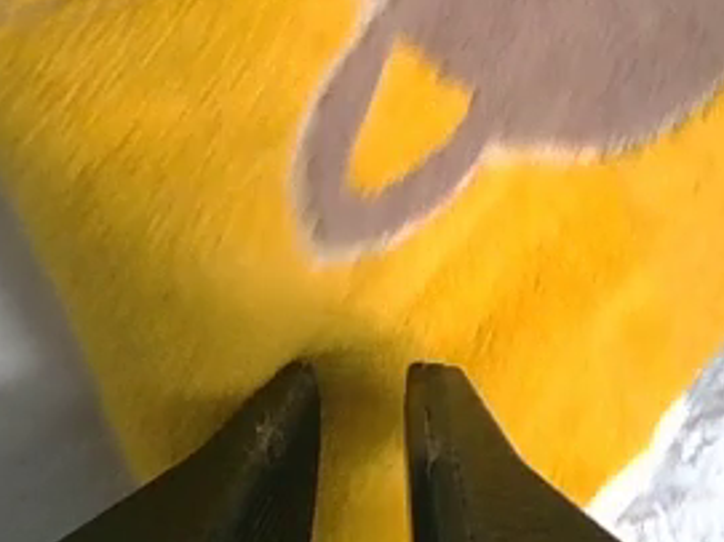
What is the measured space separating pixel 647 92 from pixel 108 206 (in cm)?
9.2

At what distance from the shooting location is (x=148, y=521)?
9.3cm

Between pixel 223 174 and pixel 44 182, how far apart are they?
0.019m

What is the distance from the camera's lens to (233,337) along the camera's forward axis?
13.4 cm

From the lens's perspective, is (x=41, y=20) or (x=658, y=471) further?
(x=658, y=471)

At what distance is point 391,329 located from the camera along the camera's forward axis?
0.499 ft

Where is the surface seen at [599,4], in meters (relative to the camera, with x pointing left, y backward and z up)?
(-0.033, -0.160, 0.037)

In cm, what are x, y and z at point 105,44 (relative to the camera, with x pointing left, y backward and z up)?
(2.4, -11.0, 2.2)

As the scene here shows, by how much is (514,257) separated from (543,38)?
0.104ft

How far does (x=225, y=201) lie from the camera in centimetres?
12.6

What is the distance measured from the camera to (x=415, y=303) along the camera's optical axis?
15.4 cm

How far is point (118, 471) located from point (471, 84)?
65 millimetres

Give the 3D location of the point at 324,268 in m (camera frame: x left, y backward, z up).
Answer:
(0.004, -0.140, 0.000)

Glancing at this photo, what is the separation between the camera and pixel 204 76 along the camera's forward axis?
118 millimetres

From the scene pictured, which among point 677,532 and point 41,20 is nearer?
point 41,20

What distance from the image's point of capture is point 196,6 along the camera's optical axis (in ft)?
0.376

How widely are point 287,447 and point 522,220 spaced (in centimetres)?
5.8

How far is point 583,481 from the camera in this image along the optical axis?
203 mm

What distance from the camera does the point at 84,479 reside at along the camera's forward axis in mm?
138

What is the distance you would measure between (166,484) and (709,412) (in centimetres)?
16.8
